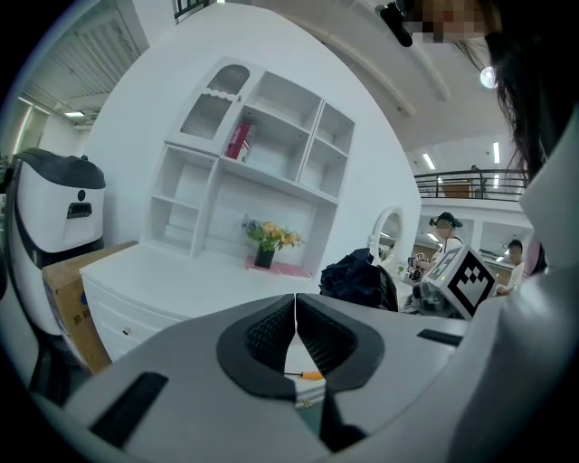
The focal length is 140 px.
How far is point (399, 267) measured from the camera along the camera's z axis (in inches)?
59.72

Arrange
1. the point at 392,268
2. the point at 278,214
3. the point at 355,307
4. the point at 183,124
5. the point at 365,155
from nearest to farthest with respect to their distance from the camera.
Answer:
the point at 355,307 → the point at 183,124 → the point at 278,214 → the point at 365,155 → the point at 392,268

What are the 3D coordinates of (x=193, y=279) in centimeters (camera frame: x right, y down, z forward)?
(-36.2, 18.5, 42.4)

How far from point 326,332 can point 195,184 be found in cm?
95.4

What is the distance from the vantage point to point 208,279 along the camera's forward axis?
1.532ft

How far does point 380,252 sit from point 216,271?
167.2 centimetres

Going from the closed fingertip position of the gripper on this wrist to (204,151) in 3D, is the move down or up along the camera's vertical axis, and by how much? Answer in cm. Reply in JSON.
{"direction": "up", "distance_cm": 41.3}

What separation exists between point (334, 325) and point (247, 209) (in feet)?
2.825

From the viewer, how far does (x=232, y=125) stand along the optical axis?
1.743 ft

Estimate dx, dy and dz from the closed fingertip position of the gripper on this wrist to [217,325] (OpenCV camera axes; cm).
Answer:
(-4.8, -0.2, -5.0)

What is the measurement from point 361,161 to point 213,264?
141.3cm

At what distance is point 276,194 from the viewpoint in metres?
0.900

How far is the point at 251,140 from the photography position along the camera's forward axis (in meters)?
0.668

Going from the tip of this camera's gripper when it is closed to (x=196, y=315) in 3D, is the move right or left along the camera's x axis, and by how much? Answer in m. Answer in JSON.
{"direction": "left", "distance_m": 0.257}

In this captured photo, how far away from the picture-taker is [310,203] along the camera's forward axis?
998mm

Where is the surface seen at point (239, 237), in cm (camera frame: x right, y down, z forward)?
(-33.8, 4.8, 85.3)

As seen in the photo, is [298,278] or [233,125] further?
[298,278]

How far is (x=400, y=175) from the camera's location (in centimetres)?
140.3

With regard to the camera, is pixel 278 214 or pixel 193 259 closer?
pixel 193 259

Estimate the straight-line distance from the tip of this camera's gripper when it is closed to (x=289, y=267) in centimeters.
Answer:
84.9

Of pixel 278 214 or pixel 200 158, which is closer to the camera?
pixel 200 158

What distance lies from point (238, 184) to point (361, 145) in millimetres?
1166

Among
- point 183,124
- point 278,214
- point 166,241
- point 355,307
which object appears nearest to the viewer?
point 355,307

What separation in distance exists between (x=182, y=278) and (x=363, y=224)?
1.388 metres

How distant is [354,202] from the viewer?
114.5 cm

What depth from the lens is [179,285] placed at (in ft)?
1.180

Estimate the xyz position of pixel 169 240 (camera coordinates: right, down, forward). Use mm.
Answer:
(-696, 63, 628)
